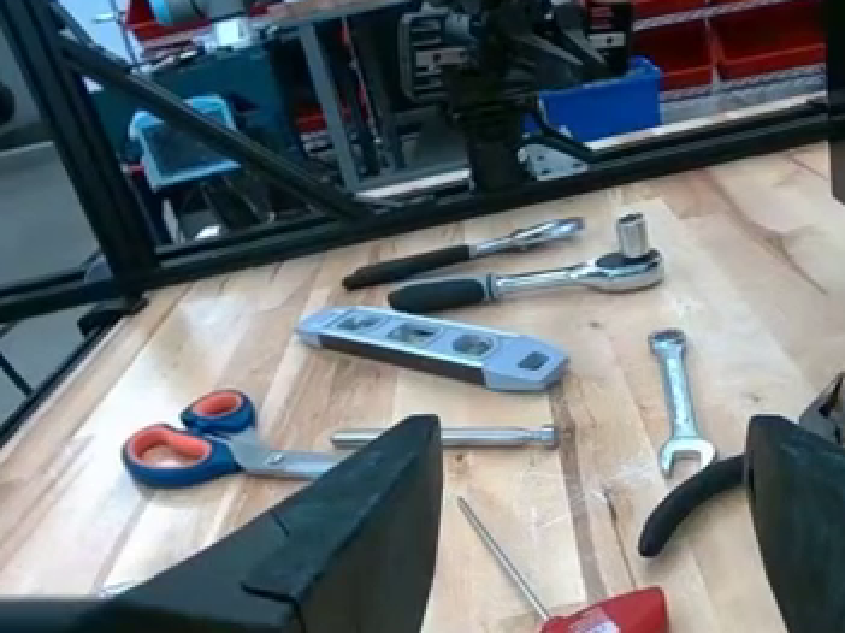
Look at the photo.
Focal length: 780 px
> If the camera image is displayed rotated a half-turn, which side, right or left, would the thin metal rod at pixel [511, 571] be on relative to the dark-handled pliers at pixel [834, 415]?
right
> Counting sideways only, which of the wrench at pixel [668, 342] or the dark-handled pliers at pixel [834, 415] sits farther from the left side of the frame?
the dark-handled pliers
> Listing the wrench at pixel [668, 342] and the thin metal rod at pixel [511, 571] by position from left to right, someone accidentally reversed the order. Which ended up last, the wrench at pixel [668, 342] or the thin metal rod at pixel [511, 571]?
the thin metal rod
